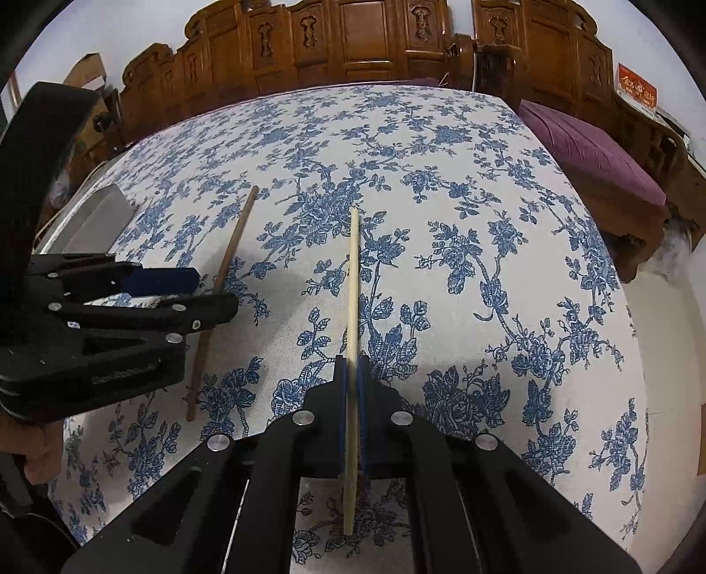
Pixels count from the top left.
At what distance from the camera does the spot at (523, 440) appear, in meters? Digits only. 0.098
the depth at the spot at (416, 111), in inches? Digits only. 12.7
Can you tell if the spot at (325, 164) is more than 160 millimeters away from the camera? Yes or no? Yes.
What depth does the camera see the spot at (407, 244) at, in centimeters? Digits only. 17.4
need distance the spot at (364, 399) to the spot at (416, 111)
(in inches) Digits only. 15.7
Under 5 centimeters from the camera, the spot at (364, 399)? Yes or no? No.
